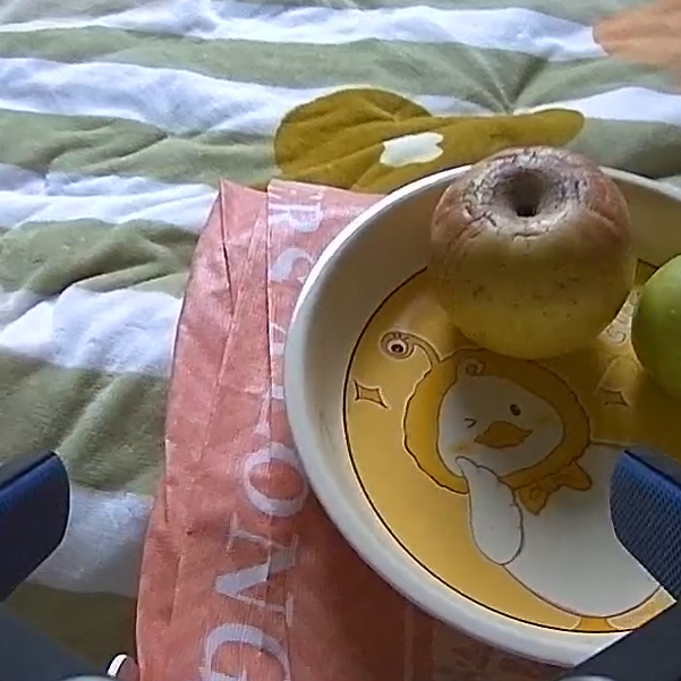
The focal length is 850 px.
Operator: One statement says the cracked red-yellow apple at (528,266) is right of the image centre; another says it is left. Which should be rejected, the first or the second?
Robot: The second.
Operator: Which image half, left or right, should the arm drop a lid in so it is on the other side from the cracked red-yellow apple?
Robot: Left.
